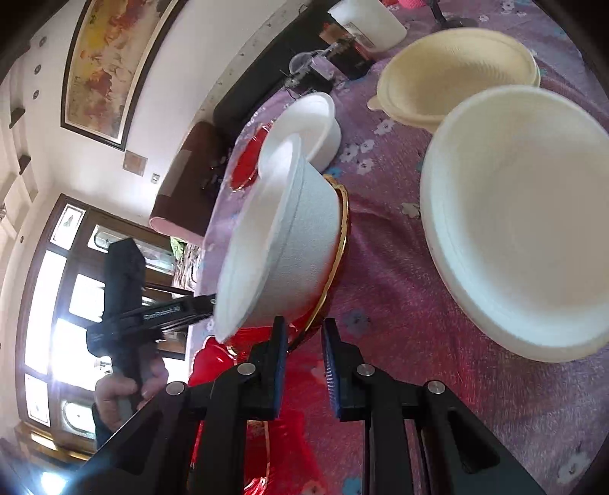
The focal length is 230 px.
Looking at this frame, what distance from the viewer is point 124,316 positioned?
18.4 cm

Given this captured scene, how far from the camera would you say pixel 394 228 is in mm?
153

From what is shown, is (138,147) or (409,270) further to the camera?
(138,147)

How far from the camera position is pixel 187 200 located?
1.385m

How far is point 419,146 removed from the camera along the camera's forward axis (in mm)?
154

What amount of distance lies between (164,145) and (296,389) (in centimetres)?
253.5

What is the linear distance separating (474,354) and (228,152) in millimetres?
1944

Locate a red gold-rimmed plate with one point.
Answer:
[345, 213]

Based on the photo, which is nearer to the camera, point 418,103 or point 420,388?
point 420,388

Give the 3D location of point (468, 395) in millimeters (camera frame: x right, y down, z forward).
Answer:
(87, 69, 83)

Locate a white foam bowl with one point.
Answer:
(282, 236)

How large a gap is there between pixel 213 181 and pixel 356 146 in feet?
4.637

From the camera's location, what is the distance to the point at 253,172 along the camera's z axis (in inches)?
16.03

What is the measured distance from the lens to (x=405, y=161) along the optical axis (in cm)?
16.1

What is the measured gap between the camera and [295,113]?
0.298 metres

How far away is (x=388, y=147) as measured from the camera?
0.180 meters

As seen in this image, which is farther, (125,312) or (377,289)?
(125,312)

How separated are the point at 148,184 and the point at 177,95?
4.489 ft

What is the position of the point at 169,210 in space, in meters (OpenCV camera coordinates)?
(-0.838, -0.332, 1.295)

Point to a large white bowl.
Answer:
[525, 229]
